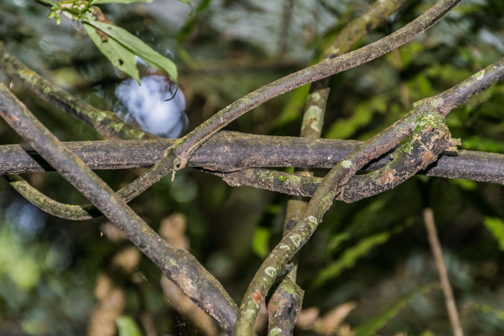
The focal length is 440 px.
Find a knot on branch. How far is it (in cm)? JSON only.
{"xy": [404, 159], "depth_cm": 28.9}
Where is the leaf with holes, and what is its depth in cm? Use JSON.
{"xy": [138, 48], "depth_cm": 35.8}
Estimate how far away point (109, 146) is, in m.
0.321
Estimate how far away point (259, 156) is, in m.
0.340
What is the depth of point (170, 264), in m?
0.277
